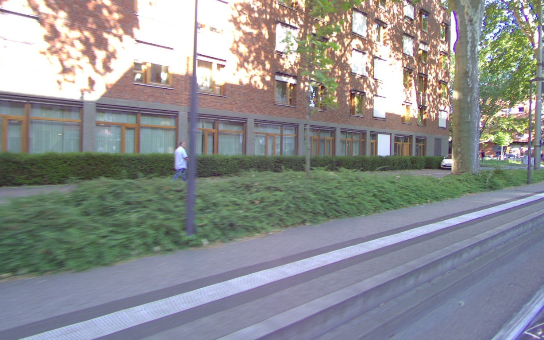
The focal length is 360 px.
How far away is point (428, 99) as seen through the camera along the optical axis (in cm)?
3712

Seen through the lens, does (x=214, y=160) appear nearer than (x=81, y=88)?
No

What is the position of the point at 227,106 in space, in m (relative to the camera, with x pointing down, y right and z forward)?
(-3.31, -2.43, 19.47)

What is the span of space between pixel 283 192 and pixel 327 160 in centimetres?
1670

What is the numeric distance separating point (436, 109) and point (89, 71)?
3468cm

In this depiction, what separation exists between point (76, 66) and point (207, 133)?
7.01m

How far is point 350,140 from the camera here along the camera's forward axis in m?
28.6

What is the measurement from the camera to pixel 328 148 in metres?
26.8

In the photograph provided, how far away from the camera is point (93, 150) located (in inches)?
577

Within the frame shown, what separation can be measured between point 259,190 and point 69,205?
314 cm

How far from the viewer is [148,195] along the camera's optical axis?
5.28 meters

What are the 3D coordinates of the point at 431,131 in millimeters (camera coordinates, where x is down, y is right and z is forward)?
(-3741, 16118, 37911)

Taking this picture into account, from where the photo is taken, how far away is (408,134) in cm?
3454

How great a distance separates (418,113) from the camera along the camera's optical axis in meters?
35.7

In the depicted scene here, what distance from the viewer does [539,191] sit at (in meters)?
12.3

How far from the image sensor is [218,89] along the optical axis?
19.7 metres

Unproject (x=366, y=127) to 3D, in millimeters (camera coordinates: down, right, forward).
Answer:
(-3316, 7544, 29421)

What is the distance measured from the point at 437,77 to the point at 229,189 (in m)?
37.7

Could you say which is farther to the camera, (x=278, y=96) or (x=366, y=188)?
(x=278, y=96)

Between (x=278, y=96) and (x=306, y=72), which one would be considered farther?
(x=278, y=96)

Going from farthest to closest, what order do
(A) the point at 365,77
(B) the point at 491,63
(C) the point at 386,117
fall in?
(B) the point at 491,63, (C) the point at 386,117, (A) the point at 365,77

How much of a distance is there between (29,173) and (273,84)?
46.4 feet

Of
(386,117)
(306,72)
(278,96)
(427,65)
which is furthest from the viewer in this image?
(427,65)
